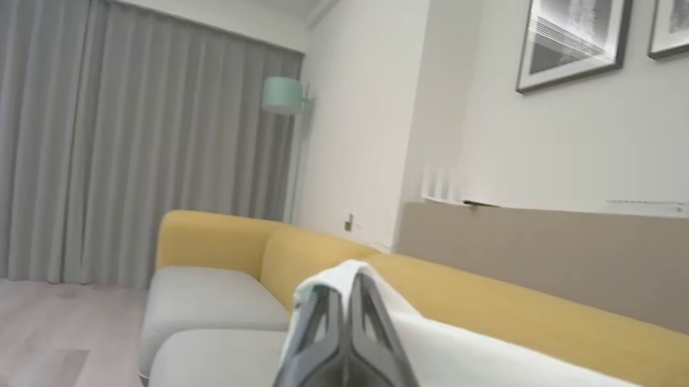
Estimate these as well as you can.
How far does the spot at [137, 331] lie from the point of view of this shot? approx. 7.1 feet
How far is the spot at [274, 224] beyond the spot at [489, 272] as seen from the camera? approx. 4.9 feet
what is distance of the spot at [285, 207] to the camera approx. 11.7 feet
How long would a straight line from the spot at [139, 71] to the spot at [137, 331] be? approx. 6.5 feet
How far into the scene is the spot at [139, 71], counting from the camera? approx. 10.6 feet
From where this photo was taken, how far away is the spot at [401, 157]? approx. 6.3 feet
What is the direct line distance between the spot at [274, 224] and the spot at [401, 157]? approx. 3.9 feet
